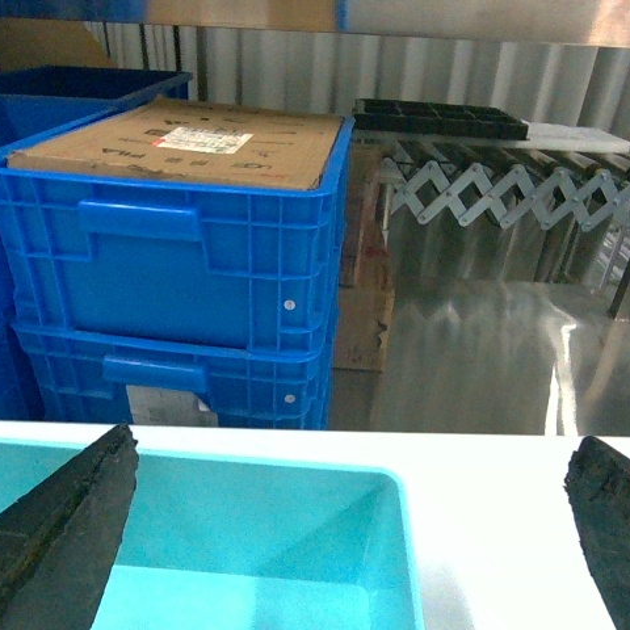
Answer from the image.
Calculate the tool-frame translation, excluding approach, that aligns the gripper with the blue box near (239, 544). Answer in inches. Left: 2.1 inches, down: 8.8 inches.
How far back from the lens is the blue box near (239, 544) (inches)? 13.5 inches.
